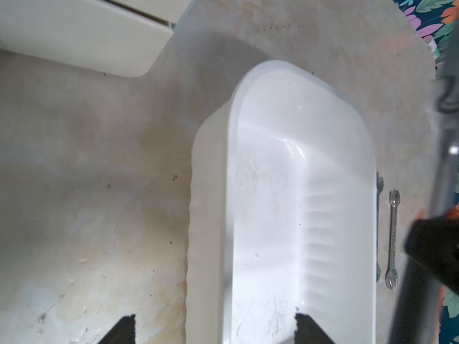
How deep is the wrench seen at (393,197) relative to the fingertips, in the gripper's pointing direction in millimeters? 281 millimetres
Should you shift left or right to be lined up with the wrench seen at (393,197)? Right
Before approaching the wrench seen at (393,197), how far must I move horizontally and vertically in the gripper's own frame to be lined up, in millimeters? Right 290 millimetres; down 88 millimetres
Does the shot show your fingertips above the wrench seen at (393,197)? No
